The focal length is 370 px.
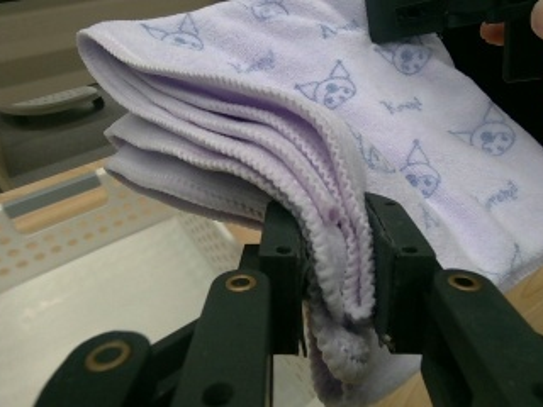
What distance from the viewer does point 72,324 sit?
337 millimetres

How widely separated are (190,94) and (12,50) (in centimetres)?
135.6

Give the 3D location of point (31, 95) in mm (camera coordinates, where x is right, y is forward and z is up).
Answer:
(-790, 1257, 356)

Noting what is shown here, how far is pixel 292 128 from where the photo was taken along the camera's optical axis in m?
0.107

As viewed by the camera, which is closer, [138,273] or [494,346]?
[494,346]

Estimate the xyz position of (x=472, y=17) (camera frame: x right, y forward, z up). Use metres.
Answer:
(0.090, 0.158, 0.083)

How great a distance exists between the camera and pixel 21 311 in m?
0.350

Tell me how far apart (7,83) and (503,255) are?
1.462 meters

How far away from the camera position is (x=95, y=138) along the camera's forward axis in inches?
64.57

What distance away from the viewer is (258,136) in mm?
102

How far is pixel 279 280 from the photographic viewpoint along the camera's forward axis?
77mm

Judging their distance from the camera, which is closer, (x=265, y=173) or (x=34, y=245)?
(x=265, y=173)

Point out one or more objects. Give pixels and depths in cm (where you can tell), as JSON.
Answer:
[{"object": "towel", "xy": [408, 134]}, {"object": "perforated basket", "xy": [43, 255], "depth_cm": 36.9}]

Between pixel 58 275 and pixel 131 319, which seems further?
pixel 58 275

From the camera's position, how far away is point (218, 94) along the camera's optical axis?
115 millimetres

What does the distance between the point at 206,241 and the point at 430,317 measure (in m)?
0.288

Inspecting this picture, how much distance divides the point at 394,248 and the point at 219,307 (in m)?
0.038

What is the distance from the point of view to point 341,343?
0.084 meters
